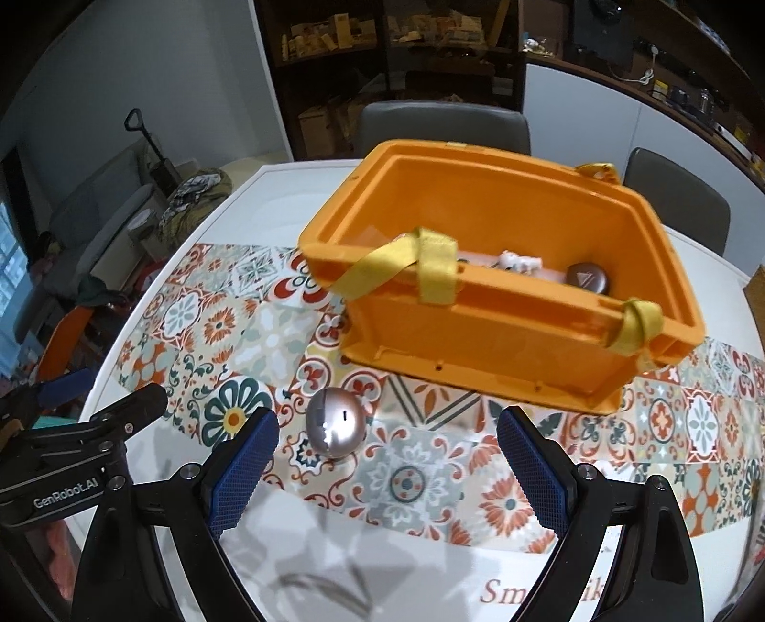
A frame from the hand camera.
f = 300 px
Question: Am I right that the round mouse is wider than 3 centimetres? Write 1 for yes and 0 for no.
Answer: 1

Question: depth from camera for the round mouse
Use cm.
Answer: around 23.2 centimetres

